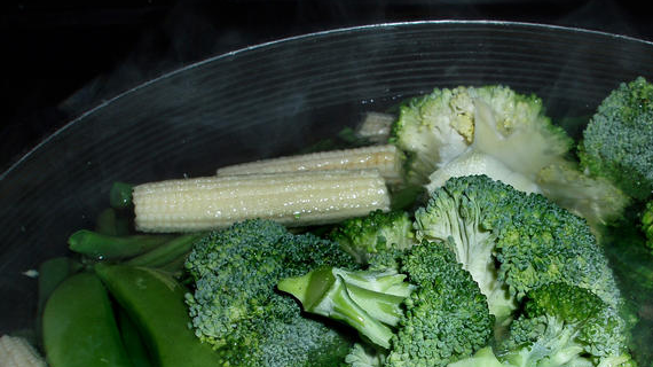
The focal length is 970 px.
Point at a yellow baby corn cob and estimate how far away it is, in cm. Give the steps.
Location: (258, 200)
Edges: (134, 207), (386, 190)
Apparent span = sqrt((386 - 134)^2 + (207 - 190)^2) = 253 px
Physical span ≈ 7.9 cm
Depth = focal length * physical span / apparent span = 970 * 7.9 / 253 = 30.3 cm
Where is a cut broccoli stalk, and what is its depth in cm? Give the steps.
Location: (353, 298)
Edges: (277, 282), (401, 311)
Apparent span = sqrt((401 - 277)^2 + (311 - 282)^2) = 127 px
Physical span ≈ 3.2 cm
Depth = focal length * physical span / apparent span = 970 * 3.2 / 127 = 24.4 cm
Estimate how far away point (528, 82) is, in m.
0.340
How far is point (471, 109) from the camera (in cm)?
30.5
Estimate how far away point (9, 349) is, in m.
0.269
